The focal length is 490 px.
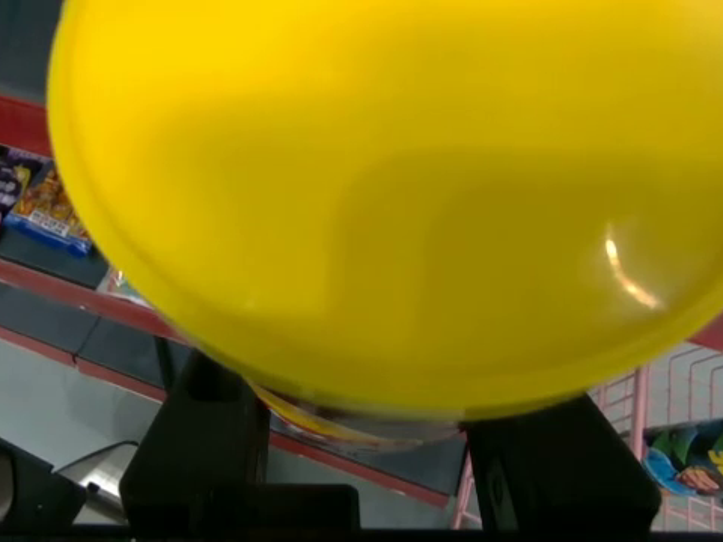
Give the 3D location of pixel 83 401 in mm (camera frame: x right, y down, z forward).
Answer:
(-636, 299, 1101)

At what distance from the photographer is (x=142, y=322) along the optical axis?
725 millimetres

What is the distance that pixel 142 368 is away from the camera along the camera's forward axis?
107.1 centimetres

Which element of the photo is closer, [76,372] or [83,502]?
[83,502]

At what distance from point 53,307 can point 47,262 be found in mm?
472

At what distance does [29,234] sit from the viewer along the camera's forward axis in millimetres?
739

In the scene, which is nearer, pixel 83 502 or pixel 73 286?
pixel 83 502

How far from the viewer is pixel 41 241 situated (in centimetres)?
74.1

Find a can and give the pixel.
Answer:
(427, 181)

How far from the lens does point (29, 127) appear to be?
0.34m

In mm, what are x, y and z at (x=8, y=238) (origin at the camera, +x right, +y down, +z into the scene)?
(-555, -51, 746)

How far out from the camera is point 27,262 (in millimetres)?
732

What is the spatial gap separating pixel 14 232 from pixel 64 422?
0.54 meters

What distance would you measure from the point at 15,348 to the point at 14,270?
0.54 meters

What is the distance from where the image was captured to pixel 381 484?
1008 mm

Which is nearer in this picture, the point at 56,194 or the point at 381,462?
the point at 56,194

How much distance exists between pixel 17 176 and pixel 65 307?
1.419 feet

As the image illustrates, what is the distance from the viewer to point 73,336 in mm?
1097
